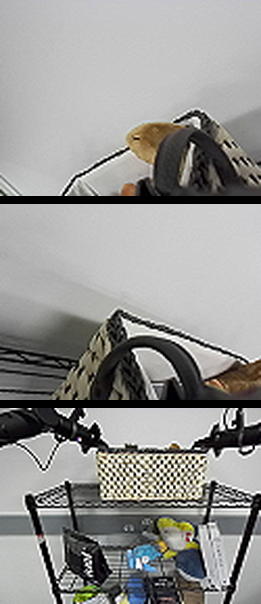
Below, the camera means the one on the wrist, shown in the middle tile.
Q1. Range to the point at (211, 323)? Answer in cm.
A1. 50.5 cm

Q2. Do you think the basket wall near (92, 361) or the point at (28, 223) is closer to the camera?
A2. The basket wall near (92, 361)

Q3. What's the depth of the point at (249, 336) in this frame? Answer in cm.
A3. 59.5 cm

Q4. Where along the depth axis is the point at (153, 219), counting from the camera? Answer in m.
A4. 0.321 m

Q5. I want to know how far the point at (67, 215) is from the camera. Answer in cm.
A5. 28.4 cm

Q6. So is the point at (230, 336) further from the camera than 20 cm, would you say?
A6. Yep

